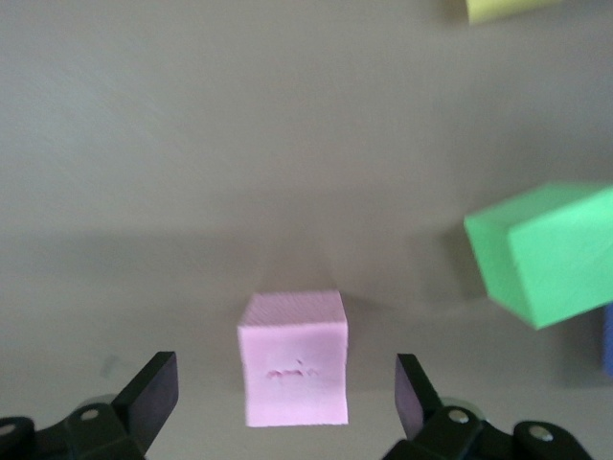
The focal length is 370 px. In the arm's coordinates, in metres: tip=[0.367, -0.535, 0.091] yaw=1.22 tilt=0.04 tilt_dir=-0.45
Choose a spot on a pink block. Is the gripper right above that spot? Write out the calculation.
Pink block: at (292, 333)
Spot straight below the gripper: (291, 337)
Error right in the picture ≈ 0.001 m
Error up in the picture ≈ 0.003 m
Picture right, in the arm's axes = (cos(yaw), sin(yaw)) = (cos(1.22), sin(1.22)) = (0.344, 0.939)
Picture up, in the arm's axes = (-sin(yaw), cos(yaw)) = (-0.939, 0.344)
Move = error right * picture right + error up * picture up = 0.001 * (0.344, 0.939) + 0.003 * (-0.939, 0.344) = (-0.002, 0.002) m
Goal = tip + move = (0.367, -0.535) + (-0.002, 0.002) = (0.365, -0.533) m
Distance to move = sqrt((-0.002)^2 + 0.002^2) = 0.003 m
Lined up (within 0.02 m)? 0.003 < 0.02, so yes
